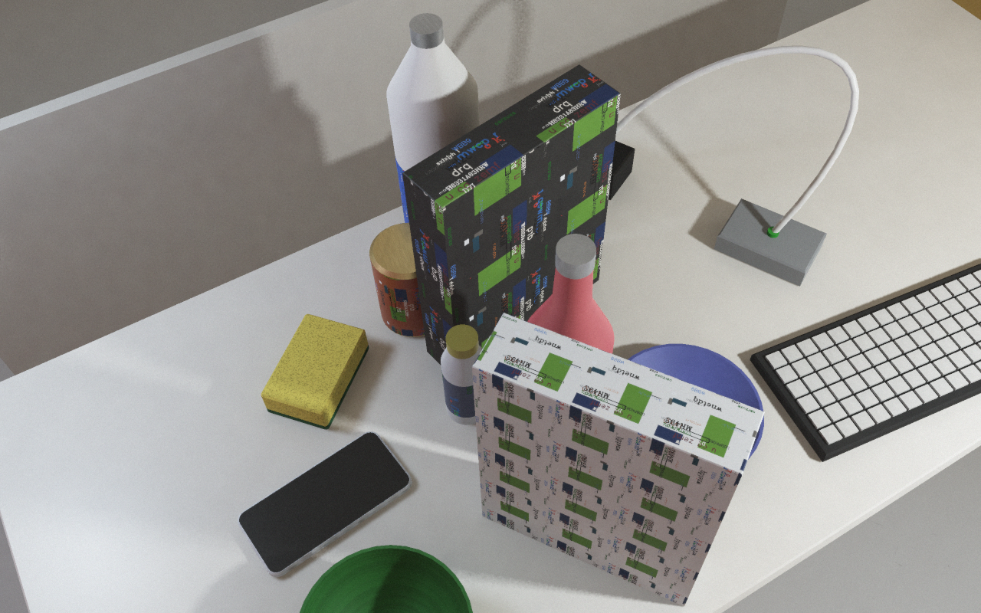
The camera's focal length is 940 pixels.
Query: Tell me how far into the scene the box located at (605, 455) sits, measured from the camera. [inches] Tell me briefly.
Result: Maybe 27.1in.
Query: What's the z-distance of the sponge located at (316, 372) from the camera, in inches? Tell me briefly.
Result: 37.5in, roughly.
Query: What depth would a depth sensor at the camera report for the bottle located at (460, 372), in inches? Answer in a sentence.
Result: It's 34.6in away.
